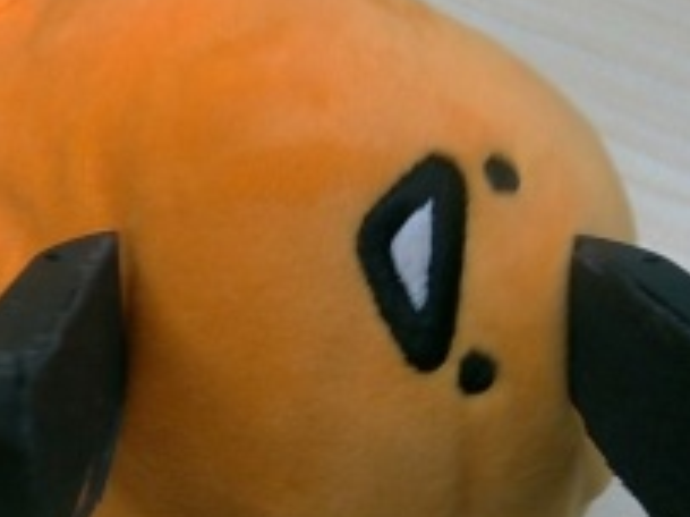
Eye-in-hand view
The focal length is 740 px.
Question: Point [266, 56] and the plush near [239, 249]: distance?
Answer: Estimated: 0.025 m.

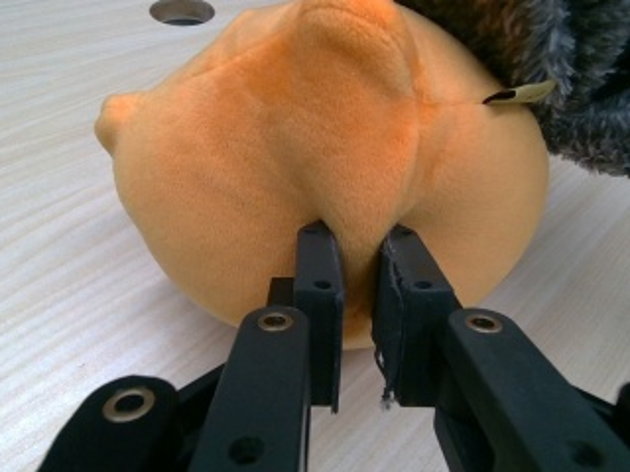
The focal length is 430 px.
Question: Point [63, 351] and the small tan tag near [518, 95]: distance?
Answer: Estimated: 0.176 m.

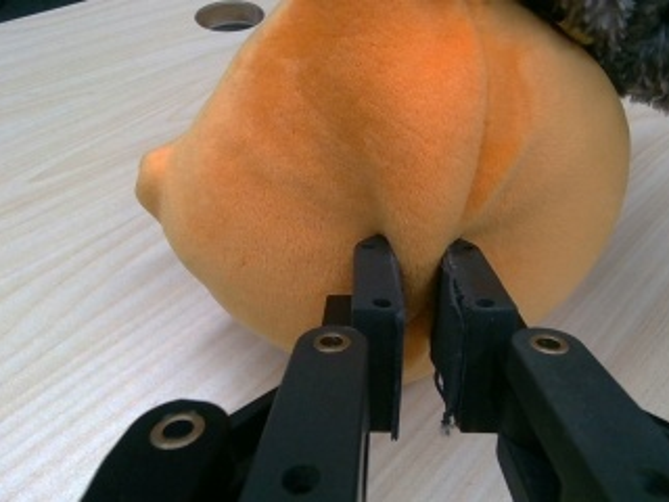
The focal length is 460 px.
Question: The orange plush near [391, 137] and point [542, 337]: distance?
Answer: Estimated: 0.055 m.

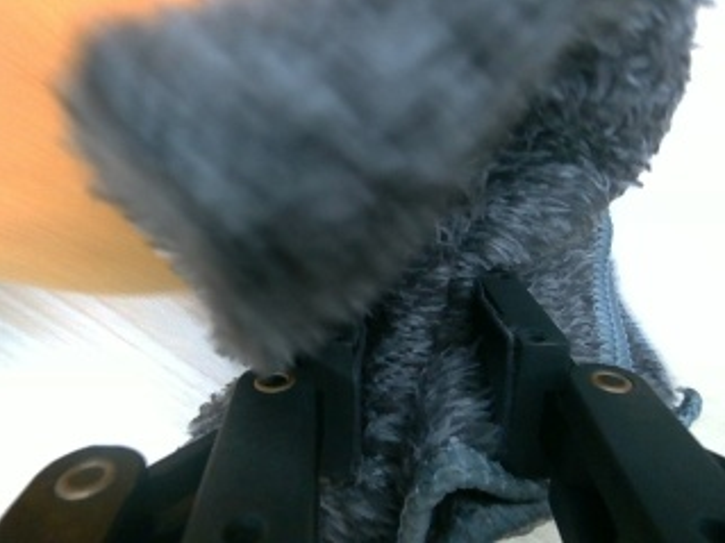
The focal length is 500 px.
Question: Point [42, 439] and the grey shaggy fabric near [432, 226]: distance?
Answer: Estimated: 0.118 m.

